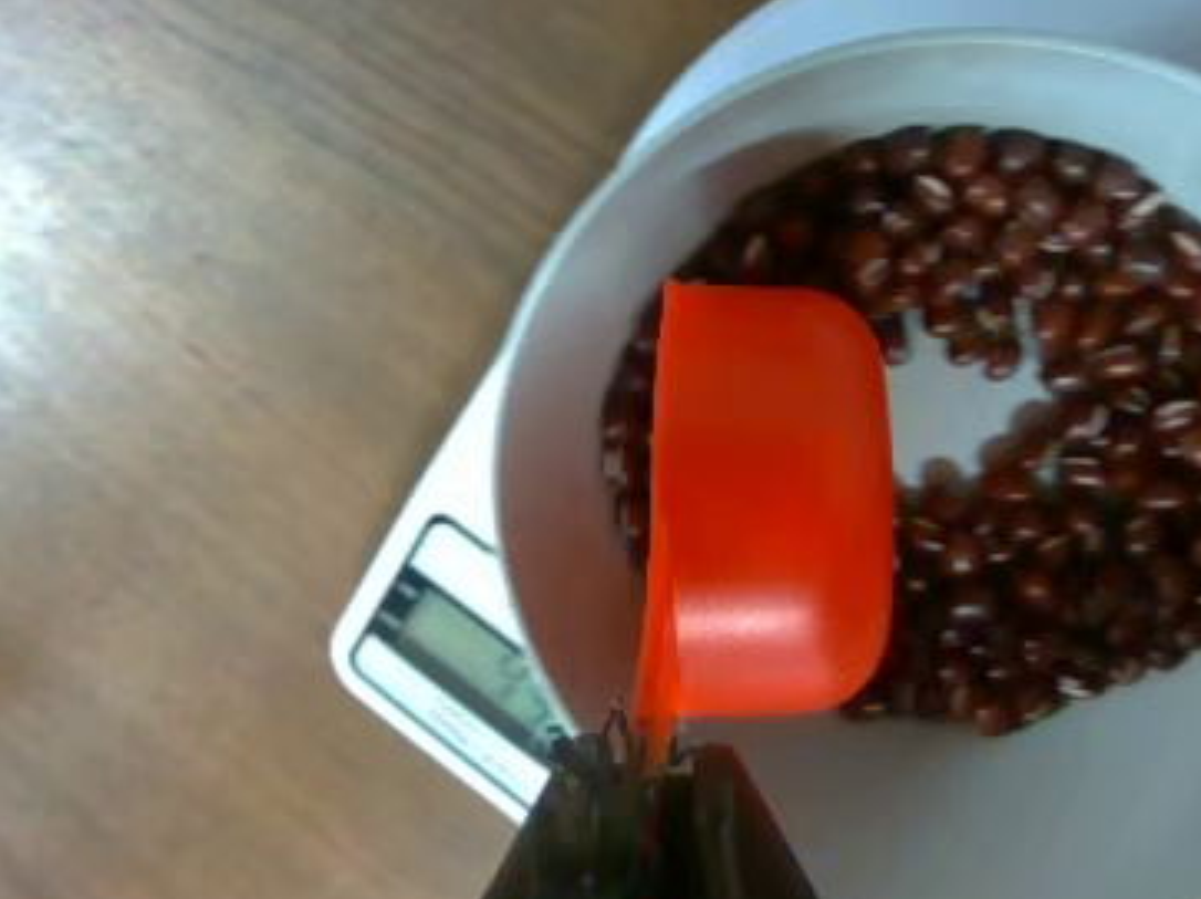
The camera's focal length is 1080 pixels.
How wide does the hand have to open to take the scoop seen at [771, 439]? Answer in cm.
roughly 2.7 centimetres
which of the scoop seen at [771, 439] and the bowl seen at [1059, 834] does the camera see from farther away
the bowl
How long would the scoop seen at [771, 439] be if I held it up to a ruler? Answer in cm.
roughly 5.1 centimetres
Say how far the scoop seen at [771, 439] is from the bowl seen at [1059, 834]. Answer in cm.
roughly 8.0 centimetres
